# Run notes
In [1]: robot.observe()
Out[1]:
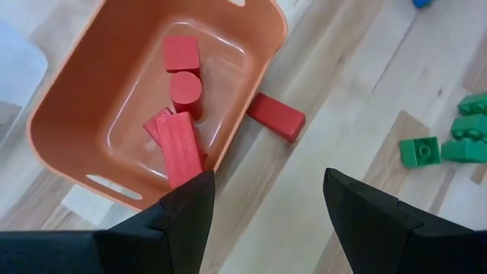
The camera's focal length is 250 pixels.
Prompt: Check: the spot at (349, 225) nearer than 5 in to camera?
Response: yep

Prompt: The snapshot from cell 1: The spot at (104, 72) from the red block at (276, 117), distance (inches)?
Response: 6.9

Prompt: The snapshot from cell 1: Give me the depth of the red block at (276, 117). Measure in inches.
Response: 10.7

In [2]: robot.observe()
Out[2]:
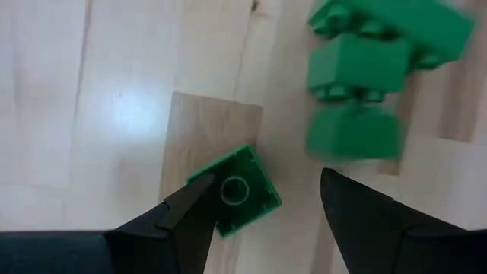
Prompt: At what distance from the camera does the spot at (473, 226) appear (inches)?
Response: 6.0

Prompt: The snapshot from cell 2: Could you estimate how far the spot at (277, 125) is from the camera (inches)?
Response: 5.1

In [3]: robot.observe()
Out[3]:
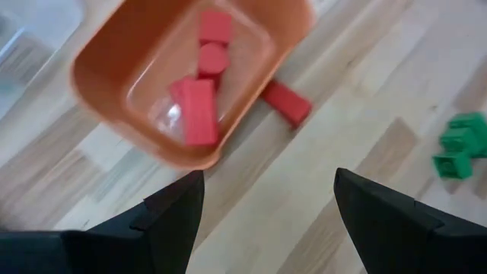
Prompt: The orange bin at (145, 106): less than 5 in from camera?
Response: nope

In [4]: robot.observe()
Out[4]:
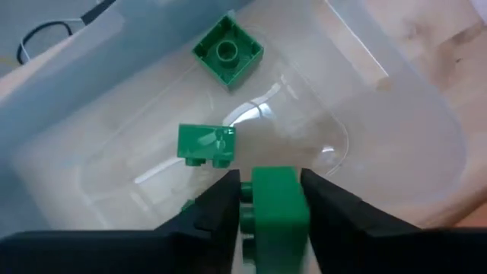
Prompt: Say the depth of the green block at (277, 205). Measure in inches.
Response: 3.4

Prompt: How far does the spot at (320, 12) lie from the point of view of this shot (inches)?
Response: 7.0

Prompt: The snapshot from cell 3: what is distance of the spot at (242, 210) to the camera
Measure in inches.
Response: 11.6

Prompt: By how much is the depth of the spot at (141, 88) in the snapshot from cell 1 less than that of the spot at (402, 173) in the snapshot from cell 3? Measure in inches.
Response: 2.5

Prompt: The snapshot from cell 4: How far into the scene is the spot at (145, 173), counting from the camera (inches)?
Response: 7.1

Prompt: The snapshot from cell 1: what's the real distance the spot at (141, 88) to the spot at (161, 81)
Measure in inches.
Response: 0.9

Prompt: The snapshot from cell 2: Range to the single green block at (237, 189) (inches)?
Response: 4.5

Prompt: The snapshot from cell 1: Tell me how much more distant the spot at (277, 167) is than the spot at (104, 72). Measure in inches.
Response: 1.9

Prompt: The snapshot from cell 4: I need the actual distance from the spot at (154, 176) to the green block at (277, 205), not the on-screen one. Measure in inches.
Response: 4.9

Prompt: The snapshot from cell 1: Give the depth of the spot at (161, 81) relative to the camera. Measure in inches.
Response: 10.7

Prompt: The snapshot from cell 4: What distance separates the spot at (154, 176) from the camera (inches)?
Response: 7.1

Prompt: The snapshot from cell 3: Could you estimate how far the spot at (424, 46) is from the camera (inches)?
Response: 13.7

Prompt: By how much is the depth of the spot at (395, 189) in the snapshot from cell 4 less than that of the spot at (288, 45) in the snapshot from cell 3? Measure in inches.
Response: 3.7

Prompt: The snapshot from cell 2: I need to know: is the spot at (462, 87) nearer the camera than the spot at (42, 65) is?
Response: nope

